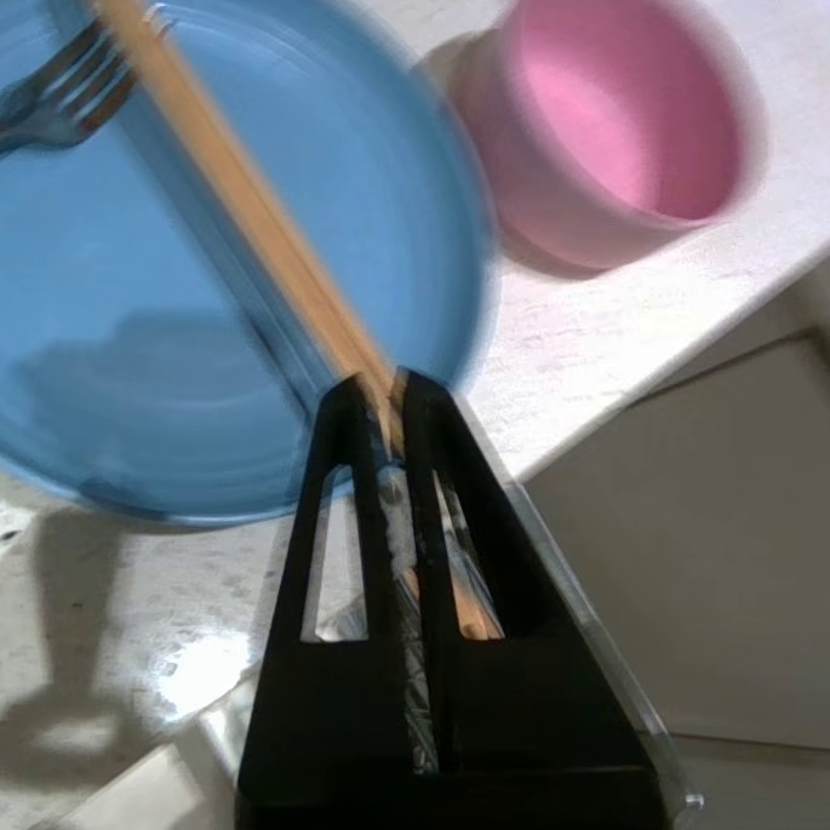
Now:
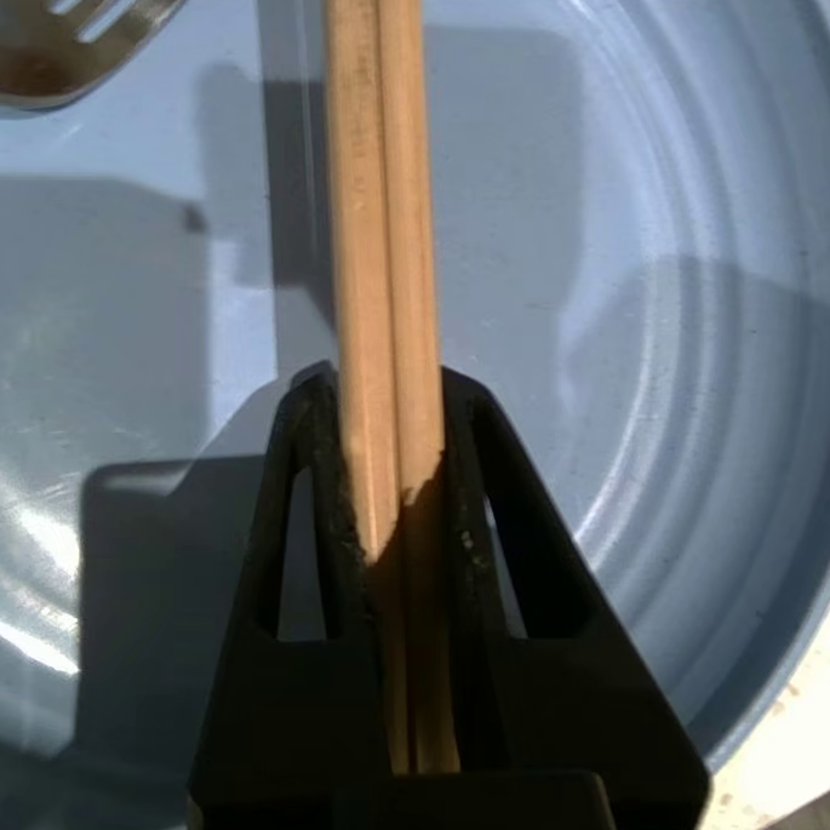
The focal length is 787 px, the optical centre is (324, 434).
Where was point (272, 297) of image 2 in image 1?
[203, 259]
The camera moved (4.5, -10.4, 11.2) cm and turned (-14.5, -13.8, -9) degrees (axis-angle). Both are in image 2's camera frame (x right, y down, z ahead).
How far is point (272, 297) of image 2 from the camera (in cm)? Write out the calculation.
In image 1: (203, 259)
Lens distortion: small
Corrected for the turn = (203, 259) rotated by (14.5, 13.8, 9) degrees = (440, 30)
Parallax in y = 30 − 297 = -267 px
Pixels from centre = 30 − 434 = -404 px
Depth = (focal length × move down − pixels from centre × move ahead) ÷ parallax = (787 × (-10.4) − (-404) × 11.2) ÷ (-267) = (-8184.8 − (-4524.8)) ÷ (-267) = -3660 ÷ (-267) = 13.7 cm
